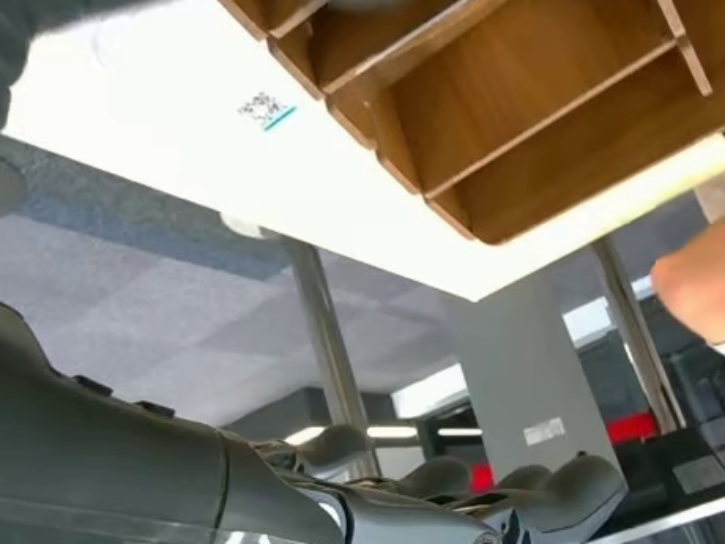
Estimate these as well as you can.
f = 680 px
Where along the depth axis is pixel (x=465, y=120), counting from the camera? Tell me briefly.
252 mm, roughly.

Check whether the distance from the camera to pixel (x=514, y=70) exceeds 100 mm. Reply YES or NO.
YES.

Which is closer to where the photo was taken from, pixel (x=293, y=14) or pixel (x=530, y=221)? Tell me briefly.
That would be pixel (x=293, y=14).

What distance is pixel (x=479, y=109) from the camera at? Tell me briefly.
Somewhere near 249 mm.

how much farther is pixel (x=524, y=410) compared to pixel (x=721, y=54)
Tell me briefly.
875 mm, approximately.

